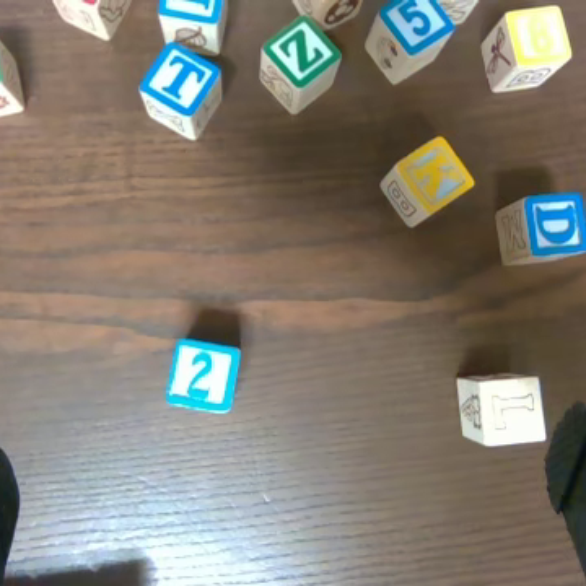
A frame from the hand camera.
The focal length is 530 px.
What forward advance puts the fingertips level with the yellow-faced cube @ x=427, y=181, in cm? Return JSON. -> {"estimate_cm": 18.8}
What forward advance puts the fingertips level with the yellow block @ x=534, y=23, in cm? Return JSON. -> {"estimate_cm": 23.5}
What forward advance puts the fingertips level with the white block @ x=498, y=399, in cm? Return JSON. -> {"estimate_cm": 13.6}
